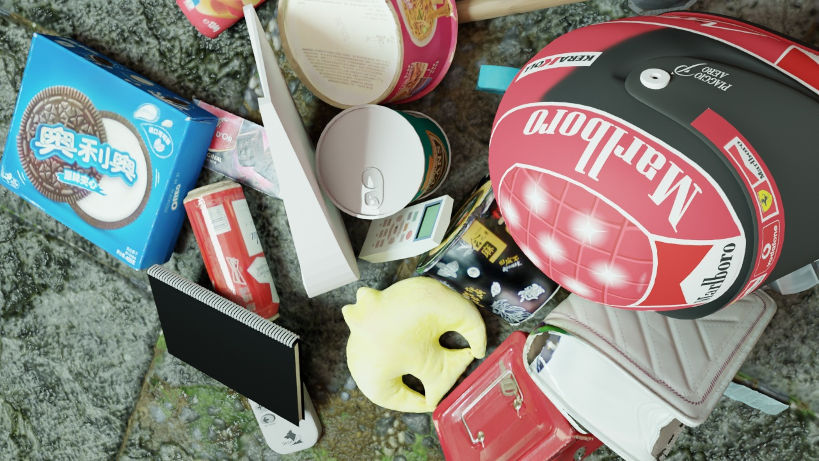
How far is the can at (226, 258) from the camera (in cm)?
68.2
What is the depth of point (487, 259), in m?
0.526
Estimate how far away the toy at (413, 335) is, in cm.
65.1
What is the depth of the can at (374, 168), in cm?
58.0
